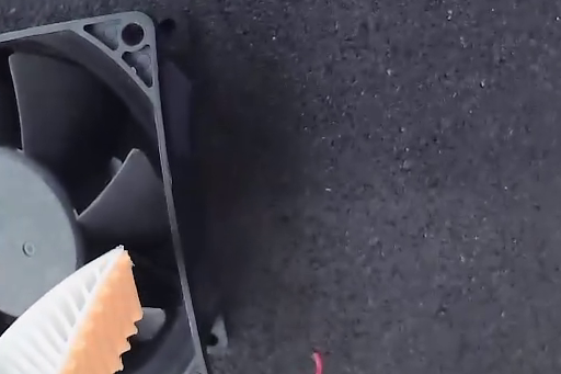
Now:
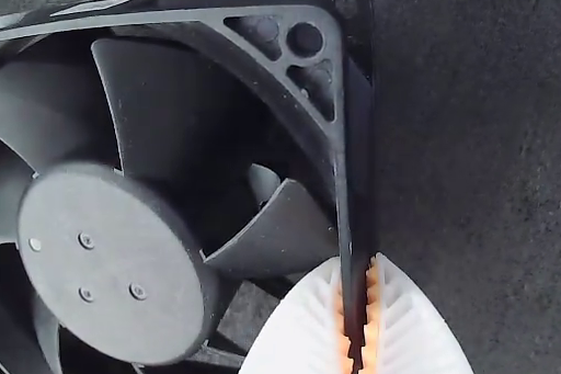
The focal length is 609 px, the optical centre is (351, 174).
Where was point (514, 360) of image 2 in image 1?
[297, 357]
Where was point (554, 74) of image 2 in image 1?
[279, 56]
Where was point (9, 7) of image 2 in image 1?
out of view
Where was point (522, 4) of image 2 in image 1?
out of view
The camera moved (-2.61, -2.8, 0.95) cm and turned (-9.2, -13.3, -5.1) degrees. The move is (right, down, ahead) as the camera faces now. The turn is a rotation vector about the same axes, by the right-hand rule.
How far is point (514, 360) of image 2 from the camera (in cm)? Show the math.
Same point in image 1: (297, 357)
Lens distortion: too large to triangulate
Depth ~ 16.0 cm
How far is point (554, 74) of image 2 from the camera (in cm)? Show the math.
Same point in image 1: (279, 56)
Lens distortion: too large to triangulate
Depth ~ 12.5 cm
